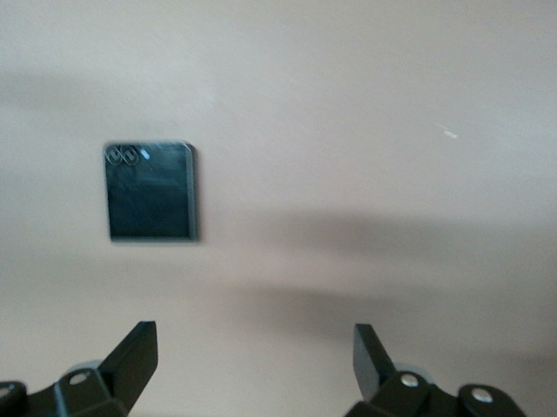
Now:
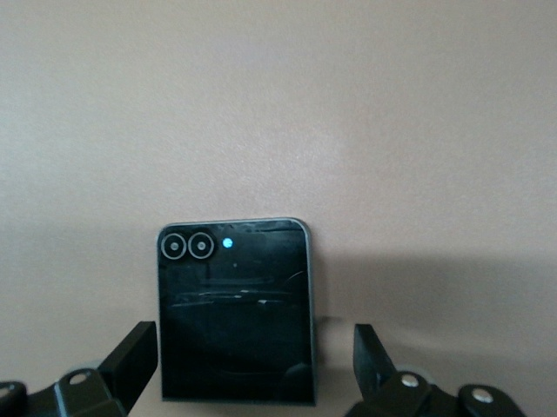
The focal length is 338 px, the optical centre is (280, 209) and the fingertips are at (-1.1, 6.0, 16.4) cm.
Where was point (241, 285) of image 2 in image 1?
[154, 180]
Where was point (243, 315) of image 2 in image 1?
[154, 198]
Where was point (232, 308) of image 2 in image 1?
[148, 194]
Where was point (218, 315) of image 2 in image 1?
[140, 195]
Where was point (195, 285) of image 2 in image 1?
[125, 178]
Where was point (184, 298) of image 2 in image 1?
[121, 185]
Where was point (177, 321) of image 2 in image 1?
[117, 196]
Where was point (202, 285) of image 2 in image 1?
[130, 178]
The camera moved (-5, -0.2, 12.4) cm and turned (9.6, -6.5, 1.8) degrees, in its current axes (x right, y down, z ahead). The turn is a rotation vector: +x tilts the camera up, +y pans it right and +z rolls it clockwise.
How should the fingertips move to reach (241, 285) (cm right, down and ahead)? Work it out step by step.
Same point in image 1: (154, 180)
Lens distortion: small
Without the rotation = (154, 180) rotated by (-9.6, 6.5, -1.8) degrees = (196, 240)
Parallax in x = 196 - 241 = -45 px
Pixels from centre = 196 - 280 = -84 px
Depth = (focal length * move right - pixels from centre * move ahead) / parallax = (338 * (-5) - (-84) * 12.4) / (-45) = (-1690 - (-1041.6)) / (-45) = -648.4 / (-45) = 14.4 cm
Right of the camera = (x - centre x) * depth / focal length = (241 - 280) * 14.4 / 338 = -1.7 cm
Down from the camera = (y - centre y) * depth / focal length = (285 - 209) * 14.4 / 338 = 3.2 cm
From the fingertips = (right, down, depth) - fingertips = (-1.7, 3.2, 14.4) - (-1.1, 6.0, 16.4) = (-0.6, -2.8, -2.0) cm
Between the fingers? no
